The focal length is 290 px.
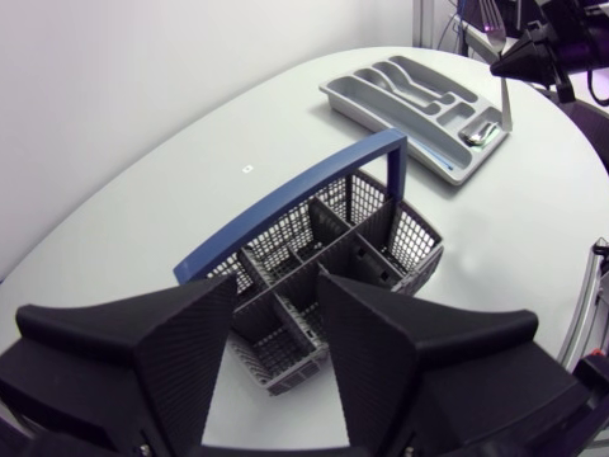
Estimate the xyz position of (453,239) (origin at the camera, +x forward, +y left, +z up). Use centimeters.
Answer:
(38.7, -22.2, -1.9)

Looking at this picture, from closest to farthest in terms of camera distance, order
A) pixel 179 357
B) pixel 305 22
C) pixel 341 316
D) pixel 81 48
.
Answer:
pixel 179 357 → pixel 341 316 → pixel 81 48 → pixel 305 22

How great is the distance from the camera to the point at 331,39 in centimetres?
81.2

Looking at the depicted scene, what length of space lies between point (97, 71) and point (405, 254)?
0.654 m

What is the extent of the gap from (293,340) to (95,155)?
583 mm

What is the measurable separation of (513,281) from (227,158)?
0.552 m

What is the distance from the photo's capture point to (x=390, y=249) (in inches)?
14.38

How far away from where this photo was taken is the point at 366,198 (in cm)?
34.7

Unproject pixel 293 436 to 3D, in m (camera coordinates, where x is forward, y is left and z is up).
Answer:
(0.269, 0.006, -0.240)

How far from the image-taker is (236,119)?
24.73 inches

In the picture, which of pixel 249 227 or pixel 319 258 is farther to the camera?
pixel 319 258

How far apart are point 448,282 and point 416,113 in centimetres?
32.1

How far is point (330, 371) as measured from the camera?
311 mm

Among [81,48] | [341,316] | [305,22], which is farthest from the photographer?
[305,22]

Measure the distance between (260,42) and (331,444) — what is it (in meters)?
0.855

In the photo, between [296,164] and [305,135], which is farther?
[305,135]

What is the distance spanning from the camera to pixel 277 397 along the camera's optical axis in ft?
0.980

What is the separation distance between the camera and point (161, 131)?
615mm

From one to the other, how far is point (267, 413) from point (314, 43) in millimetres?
939

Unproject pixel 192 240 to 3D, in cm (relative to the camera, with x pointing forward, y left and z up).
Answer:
(44.2, 18.2, -2.1)

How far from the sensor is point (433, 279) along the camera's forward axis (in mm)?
359

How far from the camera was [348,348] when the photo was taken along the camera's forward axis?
0.085 m

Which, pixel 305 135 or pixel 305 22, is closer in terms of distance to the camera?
pixel 305 135
